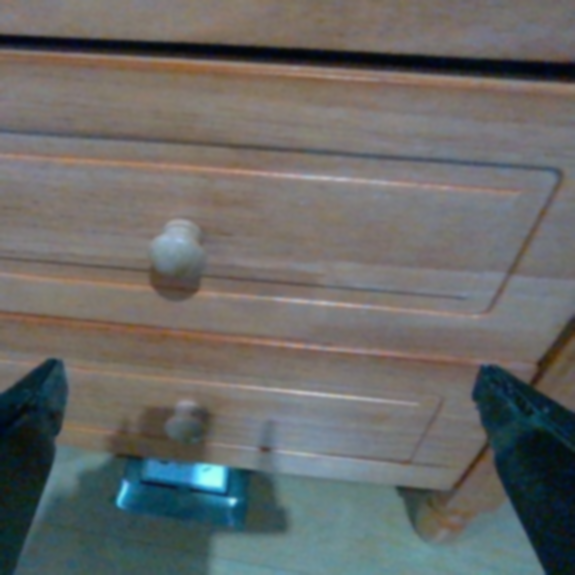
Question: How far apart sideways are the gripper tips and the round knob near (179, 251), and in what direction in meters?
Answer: Left: 0.027 meters.

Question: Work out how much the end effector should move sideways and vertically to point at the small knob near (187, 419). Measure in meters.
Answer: Left: 0.030 meters and down: 0.160 meters.

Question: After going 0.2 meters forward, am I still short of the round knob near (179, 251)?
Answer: No.

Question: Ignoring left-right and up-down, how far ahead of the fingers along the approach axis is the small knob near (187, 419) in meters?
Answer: 0.146 meters.

